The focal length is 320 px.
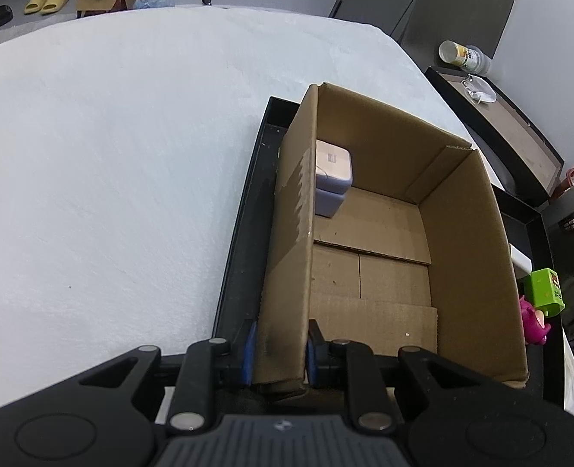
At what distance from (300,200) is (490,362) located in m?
0.164

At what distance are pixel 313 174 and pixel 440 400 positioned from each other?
4.88 inches

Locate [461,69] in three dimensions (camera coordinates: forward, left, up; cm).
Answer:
(67.6, -45.7, 43.6)

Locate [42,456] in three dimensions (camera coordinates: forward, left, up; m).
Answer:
(0.036, 0.046, -0.041)

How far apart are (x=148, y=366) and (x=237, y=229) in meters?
0.158

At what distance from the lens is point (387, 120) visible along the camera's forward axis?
22.9 centimetres

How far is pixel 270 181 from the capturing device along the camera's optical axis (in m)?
0.277

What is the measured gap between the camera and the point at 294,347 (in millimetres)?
124

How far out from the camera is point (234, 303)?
21.6 cm

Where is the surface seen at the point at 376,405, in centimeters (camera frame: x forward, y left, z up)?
(6.3, -2.0, -3.8)

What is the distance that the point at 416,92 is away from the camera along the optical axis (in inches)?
18.21

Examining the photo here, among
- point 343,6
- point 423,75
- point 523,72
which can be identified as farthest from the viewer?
point 343,6

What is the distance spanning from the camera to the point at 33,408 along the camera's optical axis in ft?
0.157

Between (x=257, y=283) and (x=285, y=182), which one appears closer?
(x=285, y=182)

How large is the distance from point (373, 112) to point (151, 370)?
0.723 ft

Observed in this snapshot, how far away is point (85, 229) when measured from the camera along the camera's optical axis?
0.209 meters

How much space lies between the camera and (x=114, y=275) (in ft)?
0.658

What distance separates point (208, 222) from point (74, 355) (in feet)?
0.460

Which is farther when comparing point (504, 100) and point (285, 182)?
point (504, 100)

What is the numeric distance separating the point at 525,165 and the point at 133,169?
0.601 m

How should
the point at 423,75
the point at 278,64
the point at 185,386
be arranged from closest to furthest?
1. the point at 185,386
2. the point at 278,64
3. the point at 423,75

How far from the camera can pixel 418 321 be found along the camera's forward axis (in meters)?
0.234

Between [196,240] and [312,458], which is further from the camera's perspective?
[196,240]
